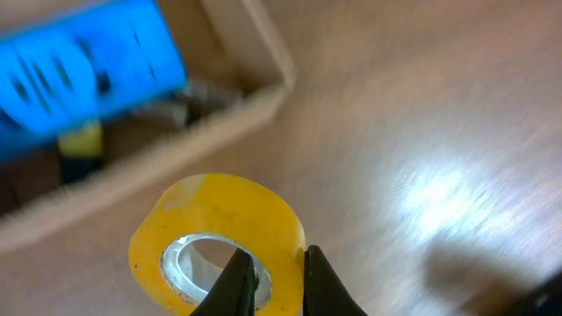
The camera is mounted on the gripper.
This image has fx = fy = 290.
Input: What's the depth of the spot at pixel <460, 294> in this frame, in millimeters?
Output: 253 mm
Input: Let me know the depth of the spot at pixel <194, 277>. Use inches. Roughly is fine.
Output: 4 in
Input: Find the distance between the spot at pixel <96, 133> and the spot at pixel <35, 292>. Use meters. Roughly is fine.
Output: 0.12 m
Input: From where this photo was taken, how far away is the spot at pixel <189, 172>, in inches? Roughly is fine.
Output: 9 in
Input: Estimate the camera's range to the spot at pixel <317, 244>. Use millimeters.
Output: 234 mm
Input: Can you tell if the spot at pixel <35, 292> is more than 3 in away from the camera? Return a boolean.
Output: true
